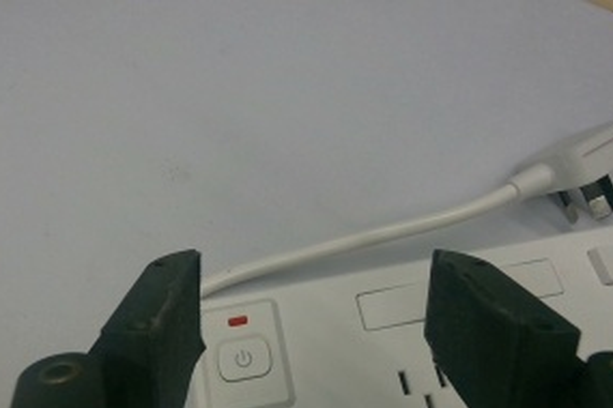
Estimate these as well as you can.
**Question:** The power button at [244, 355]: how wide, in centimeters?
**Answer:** A grasp on the power button at [244, 355] requires a jaw opening of about 1.3 centimeters.

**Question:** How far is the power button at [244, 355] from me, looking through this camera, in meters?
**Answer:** The range from the camera to the power button at [244, 355] is 0.160 meters.

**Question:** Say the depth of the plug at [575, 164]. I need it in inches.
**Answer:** The estimated depth of the plug at [575, 164] from the camera is 7.0 inches.

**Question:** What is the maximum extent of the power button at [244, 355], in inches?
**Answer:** The actual length of the power button at [244, 355] is close to 0.7 inches.

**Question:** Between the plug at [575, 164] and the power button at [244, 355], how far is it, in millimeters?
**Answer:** The segment joining the power button at [244, 355] and the plug at [575, 164] has a length of 145 millimeters.

